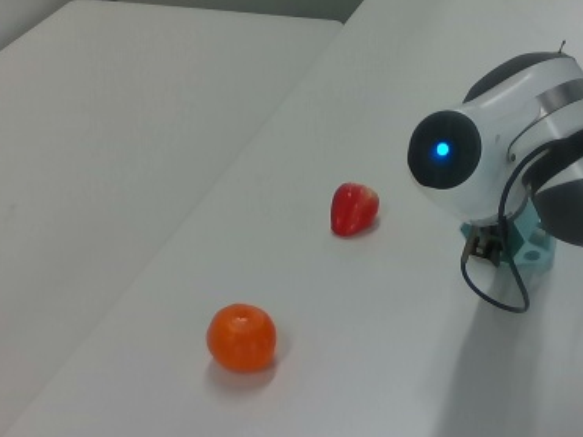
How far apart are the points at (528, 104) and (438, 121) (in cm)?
7.9
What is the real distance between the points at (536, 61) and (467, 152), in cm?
10.8
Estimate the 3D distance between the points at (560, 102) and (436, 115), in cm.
10.6
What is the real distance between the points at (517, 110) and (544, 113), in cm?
2.3
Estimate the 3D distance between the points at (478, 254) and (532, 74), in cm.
27.4
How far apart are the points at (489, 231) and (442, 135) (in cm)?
25.5
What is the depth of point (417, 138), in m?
0.828
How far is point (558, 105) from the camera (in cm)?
81.5
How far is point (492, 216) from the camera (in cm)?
92.6
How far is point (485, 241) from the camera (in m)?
1.043
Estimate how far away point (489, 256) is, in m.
1.041
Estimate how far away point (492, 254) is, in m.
1.041
